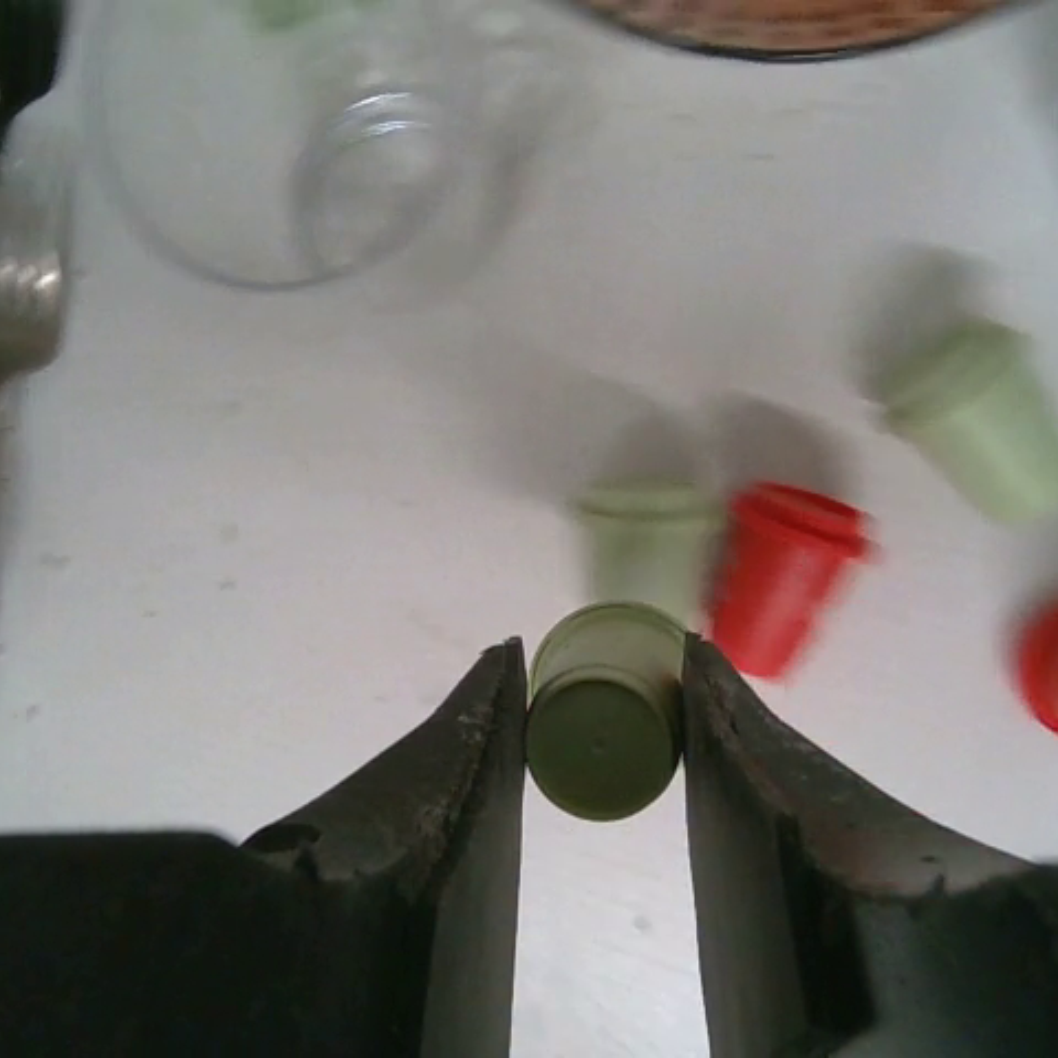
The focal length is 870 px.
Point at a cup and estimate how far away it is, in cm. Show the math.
Location: (792, 538)
Edges: (727, 542), (824, 608)
Size in the image = √((824 - 727)² + (608 - 542)²) = 117 px
True size ≈ 2.7 cm
Distance from the camera = focal length · true size / size in the image = 870 · 2.7 / 117 = 20.1 cm
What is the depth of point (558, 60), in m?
0.224
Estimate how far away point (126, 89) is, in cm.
23.5
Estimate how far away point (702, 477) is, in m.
0.228
